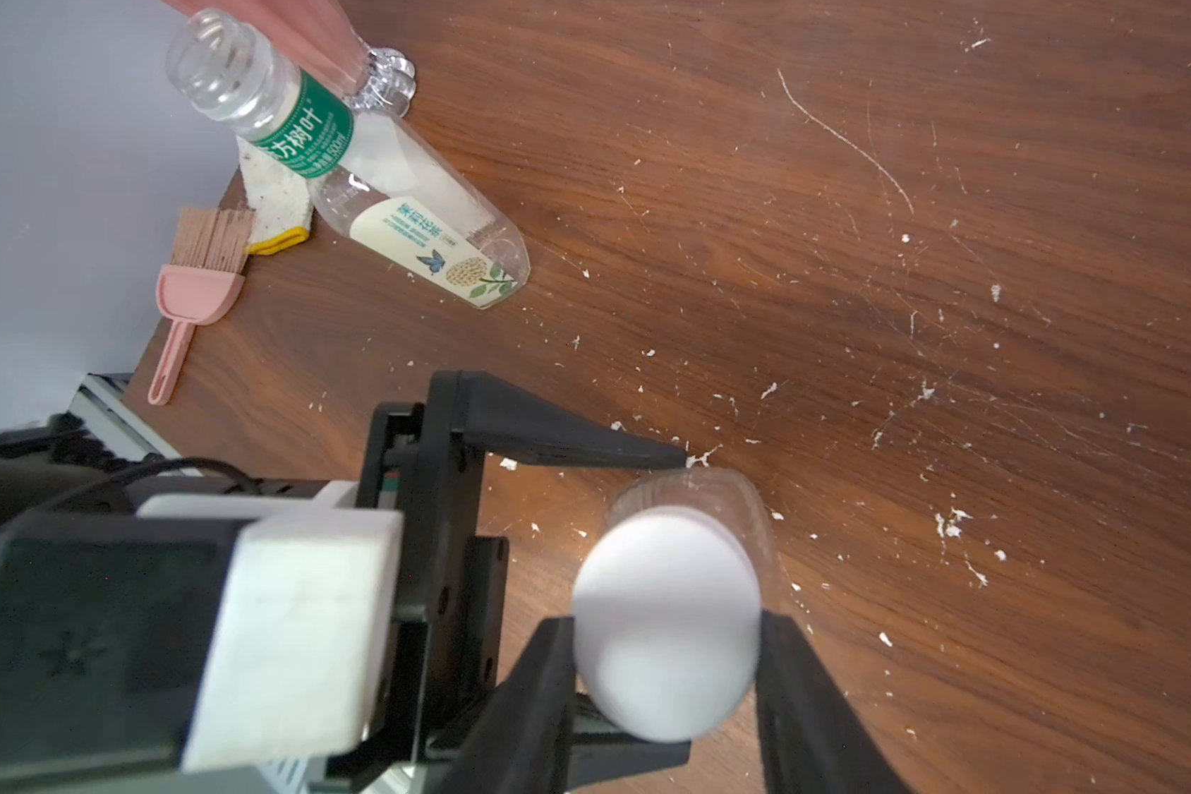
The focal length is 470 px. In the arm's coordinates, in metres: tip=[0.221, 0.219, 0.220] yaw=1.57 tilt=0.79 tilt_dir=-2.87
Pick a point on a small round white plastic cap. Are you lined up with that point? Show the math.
Small round white plastic cap: pixel (667, 601)
Where the gripper would land if lowered vertically: (652, 641)
Gap right in the picture ≈ 0.003 m
Gap up in the picture ≈ 0.007 m
Picture right, in the arm's axes = (cos(yaw), sin(yaw)) = (cos(1.57), sin(1.57)) = (0.001, 1.000)
Picture up, in the arm's axes = (-sin(yaw), cos(yaw)) = (-1.000, 0.001)
Move = gap right × picture right + gap up × picture up = 0.003 × (0.001, 1.000) + 0.007 × (-1.000, 0.001) = (-0.007, 0.003) m
Target = tip + move = (0.221, 0.219) + (-0.007, 0.003) = (0.214, 0.222) m
Distance to move = √((-0.007)² + 0.003²) = 0.008 m
Lined up (within 0.02 m)? 0.008 < 0.02, so yes
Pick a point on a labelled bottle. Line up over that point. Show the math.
Labelled bottle: pixel (394, 198)
Where the gripper would land if lowered vertically: (652, 641)
Gap right in the picture ≈ -0.167 m
Gap up in the picture ≈ 0.182 m
Picture right, in the arm's axes = (cos(yaw), sin(yaw)) = (cos(1.57), sin(1.57)) = (0.001, 1.000)
Picture up, in the arm's axes = (-sin(yaw), cos(yaw)) = (-1.000, 0.001)
Move = gap right × picture right + gap up × picture up = -0.167 × (0.001, 1.000) + 0.182 × (-1.000, 0.001) = (-0.182, -0.167) m
Target = tip + move = (0.221, 0.219) + (-0.182, -0.167) = (0.039, 0.052) m
Distance to move = √((-0.182)² + (-0.167)²) = 0.247 m
Lined up already (within 0.02 m)? 0.247 ≥ 0.02, so no
